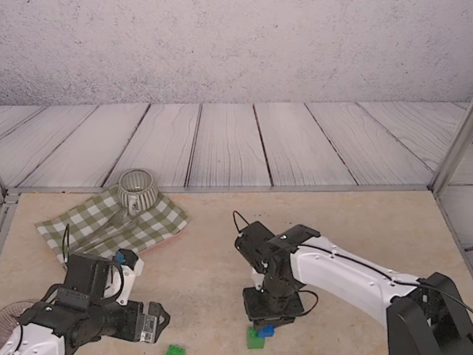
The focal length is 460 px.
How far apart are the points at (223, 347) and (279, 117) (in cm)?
55.7
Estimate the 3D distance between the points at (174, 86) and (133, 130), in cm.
15.7
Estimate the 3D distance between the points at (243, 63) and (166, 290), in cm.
52.8
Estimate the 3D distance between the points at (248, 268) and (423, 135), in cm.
55.8
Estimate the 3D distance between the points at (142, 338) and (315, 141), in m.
0.69
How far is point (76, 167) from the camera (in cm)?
122.6
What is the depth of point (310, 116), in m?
1.11
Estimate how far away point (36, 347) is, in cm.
55.3
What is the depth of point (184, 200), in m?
1.22
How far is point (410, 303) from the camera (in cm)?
52.3
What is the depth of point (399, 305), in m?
0.53
